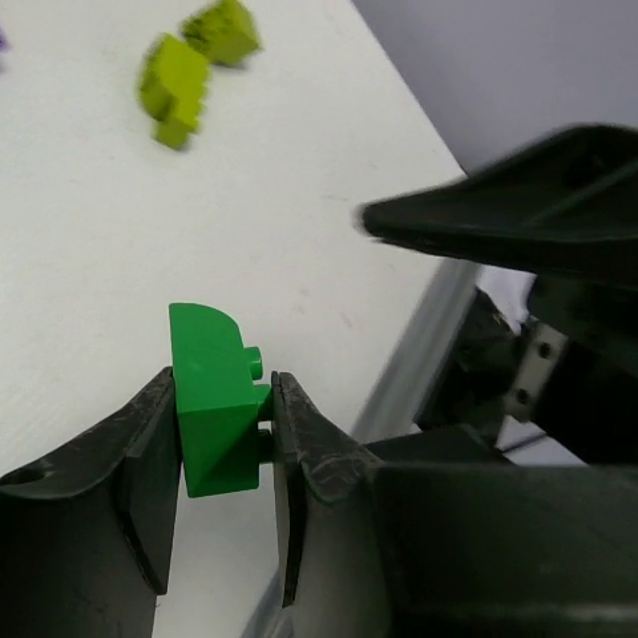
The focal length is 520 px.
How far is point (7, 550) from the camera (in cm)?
4.2
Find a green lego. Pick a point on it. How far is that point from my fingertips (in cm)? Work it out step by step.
Where the fingertips would meet: at (229, 382), depth ~ 14.9 cm
Green lego: at (221, 406), depth ~ 12.0 cm
Ahead = object depth - fingertip depth = 12.0 - 14.9 = -2.9 cm
Right of the fingertips ~ -0.1 cm
Down from the fingertips ~ 0.2 cm
Total distance = sqrt(ahead**2 + right**2 + down**2) = sqrt((-2.9)**2 + (-0.1)**2 + 0.2**2) = 2.9 cm
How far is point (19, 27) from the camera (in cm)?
33.1
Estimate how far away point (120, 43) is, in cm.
37.6
